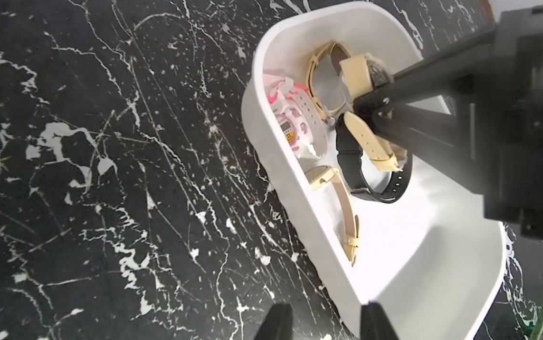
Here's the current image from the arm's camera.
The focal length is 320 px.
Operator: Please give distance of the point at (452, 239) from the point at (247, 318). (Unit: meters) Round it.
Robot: 0.20m.
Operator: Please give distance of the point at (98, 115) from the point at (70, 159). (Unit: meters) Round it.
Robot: 0.03m.
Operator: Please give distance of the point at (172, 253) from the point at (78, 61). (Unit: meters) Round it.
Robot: 0.13m.
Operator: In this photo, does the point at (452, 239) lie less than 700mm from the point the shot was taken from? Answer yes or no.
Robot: Yes.
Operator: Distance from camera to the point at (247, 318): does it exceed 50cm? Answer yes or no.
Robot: No.
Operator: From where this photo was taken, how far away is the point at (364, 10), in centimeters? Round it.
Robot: 23cm.
